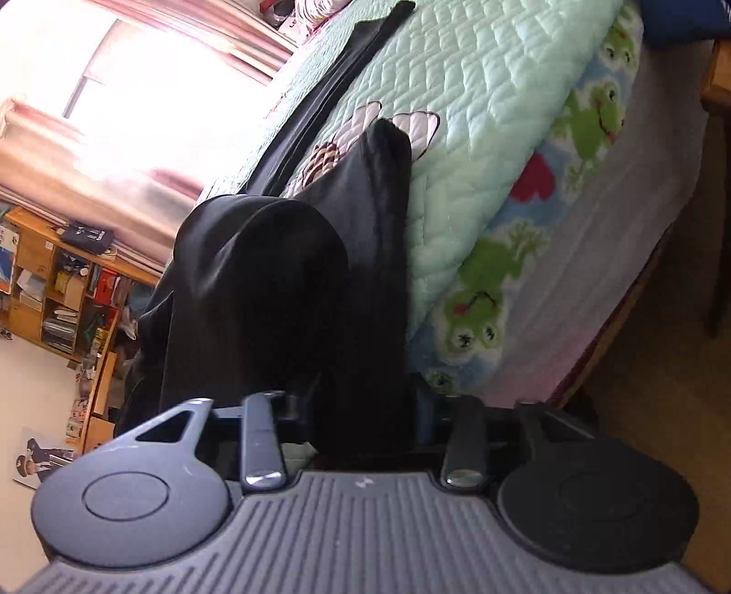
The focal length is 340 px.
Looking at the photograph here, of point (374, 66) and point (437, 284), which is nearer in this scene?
point (437, 284)

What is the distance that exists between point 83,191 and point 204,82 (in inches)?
48.82

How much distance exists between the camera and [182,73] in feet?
6.149

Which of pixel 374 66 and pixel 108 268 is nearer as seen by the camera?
pixel 374 66

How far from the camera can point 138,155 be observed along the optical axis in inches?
76.98

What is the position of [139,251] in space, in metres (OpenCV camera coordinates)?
(-1.758, -0.369, 2.198)

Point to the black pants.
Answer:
[292,283]

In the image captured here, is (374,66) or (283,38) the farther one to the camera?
(283,38)

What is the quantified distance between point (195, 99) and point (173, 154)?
0.455m

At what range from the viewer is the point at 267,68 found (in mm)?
2042

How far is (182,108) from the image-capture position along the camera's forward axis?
2.010 metres

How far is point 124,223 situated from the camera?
205.9 cm

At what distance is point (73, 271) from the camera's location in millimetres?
1852

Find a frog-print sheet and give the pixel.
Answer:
(493, 274)

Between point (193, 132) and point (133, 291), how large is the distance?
127.7 centimetres

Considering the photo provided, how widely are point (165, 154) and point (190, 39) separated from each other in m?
0.938

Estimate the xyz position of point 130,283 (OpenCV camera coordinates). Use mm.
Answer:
(-1731, -116, 2074)

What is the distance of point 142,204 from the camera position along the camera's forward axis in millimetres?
2085

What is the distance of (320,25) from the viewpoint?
1.112 meters
